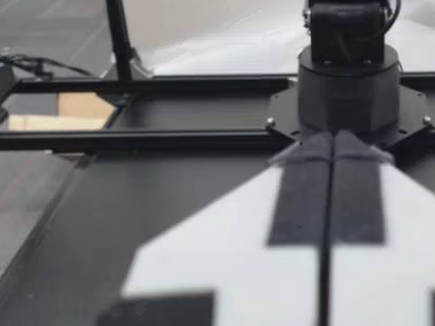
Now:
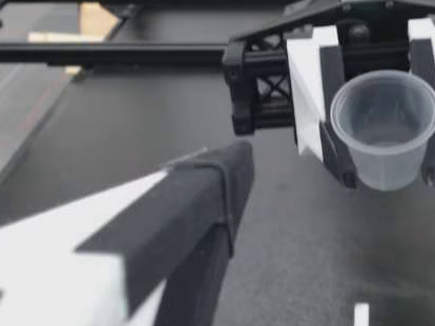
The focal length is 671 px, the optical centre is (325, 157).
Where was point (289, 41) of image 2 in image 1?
moved
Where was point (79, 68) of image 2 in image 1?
[82, 155]
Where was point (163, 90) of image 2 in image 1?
[162, 174]
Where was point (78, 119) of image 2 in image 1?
[86, 201]
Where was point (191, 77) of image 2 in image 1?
[187, 161]
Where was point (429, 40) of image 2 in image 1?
moved
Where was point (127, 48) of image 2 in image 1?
[128, 135]
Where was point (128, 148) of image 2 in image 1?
[135, 227]
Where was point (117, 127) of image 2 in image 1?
[123, 208]
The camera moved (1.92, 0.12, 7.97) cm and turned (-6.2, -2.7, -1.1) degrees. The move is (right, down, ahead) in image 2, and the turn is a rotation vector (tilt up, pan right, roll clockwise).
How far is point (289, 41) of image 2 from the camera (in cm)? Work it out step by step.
Same point in image 1: it moved, so can't triangulate
Estimated depth ~ 32.2 cm
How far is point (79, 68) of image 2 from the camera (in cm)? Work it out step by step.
Same point in image 1: (82, 155)
Lens distortion: small
With the camera's turn undone = (82, 155) rotated by (6.2, 2.7, 1.1) degrees = (117, 78)
Shift in x = 117 - 79 = 38 px
Pixels from centre = 117 - 325 = -208 px
Depth = (focal length * move right - pixels from centre * move ahead) / shift = (671 * 1.92 - (-208) * 7.97) / 38 = (1288.32 - (-1657.76)) / 38 = 2946.08 / 38 = 77.5 cm
